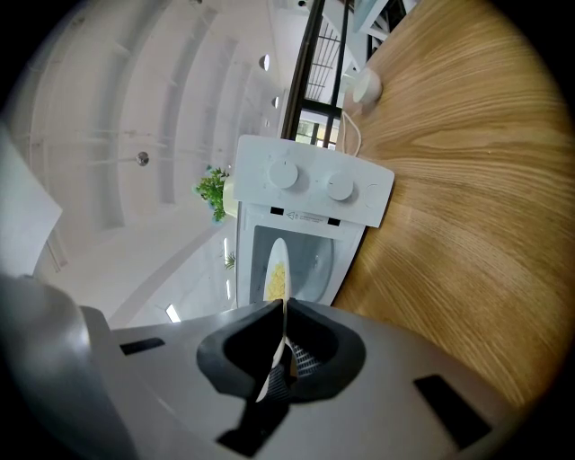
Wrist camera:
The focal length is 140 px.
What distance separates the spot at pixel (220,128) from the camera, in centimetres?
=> 283.8 centimetres from the camera.
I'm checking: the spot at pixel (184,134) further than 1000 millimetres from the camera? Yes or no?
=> yes
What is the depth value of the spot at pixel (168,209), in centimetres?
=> Depth: 230.3 centimetres.
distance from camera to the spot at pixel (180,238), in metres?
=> 1.693 metres.
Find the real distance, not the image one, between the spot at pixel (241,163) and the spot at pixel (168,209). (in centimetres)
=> About 326.6 centimetres, straight-line.
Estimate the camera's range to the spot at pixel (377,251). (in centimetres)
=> Looks like 21.6 centimetres.
